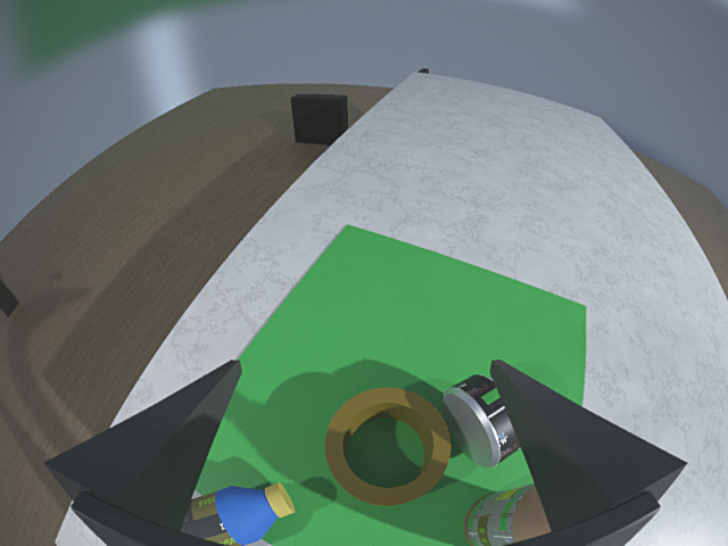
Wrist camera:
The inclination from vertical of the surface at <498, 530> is 0 deg.
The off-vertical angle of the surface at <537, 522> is 27 deg.
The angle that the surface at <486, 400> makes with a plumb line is 78 deg.
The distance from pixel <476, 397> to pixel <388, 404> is 7.8cm.
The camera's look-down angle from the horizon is 47 deg.
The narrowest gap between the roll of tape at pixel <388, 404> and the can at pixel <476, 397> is 1.3cm.
